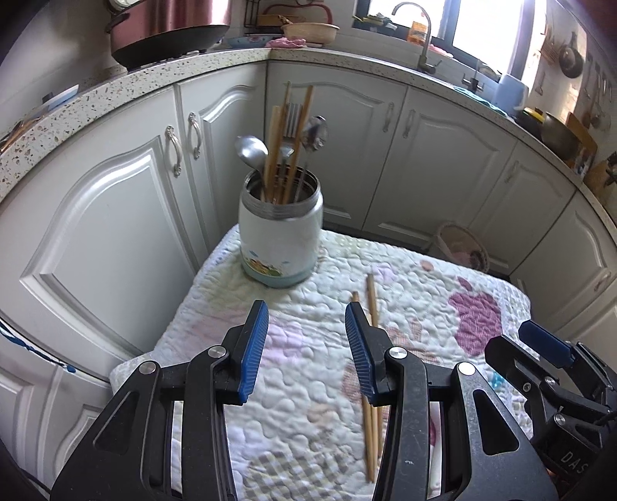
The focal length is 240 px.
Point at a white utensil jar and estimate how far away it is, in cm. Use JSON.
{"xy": [279, 237], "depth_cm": 24.3}
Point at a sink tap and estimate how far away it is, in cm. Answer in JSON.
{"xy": [423, 66], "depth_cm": 74.2}
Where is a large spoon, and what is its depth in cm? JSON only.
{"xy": [313, 136], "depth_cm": 24.3}
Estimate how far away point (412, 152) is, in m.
0.718
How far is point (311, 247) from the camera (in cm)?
28.1
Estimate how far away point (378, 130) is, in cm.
69.9
